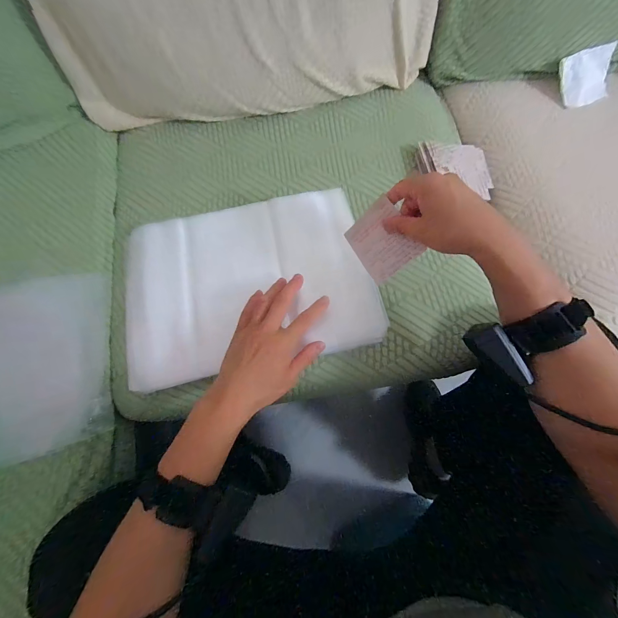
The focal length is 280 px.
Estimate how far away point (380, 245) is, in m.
0.372
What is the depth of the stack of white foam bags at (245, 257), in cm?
42.6
